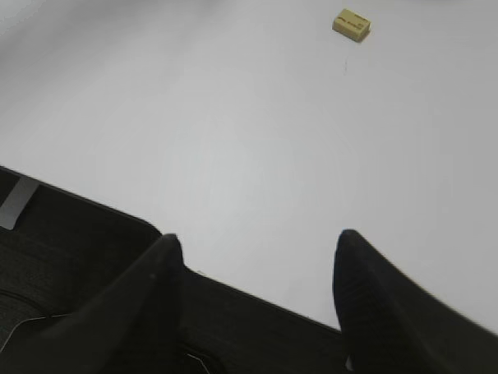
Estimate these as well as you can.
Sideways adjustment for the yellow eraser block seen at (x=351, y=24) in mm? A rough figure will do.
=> 95 mm to the right
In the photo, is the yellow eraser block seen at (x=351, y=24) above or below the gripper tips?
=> above
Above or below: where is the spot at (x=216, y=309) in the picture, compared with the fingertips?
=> below
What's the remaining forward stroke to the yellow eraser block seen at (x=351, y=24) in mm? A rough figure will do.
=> 322 mm
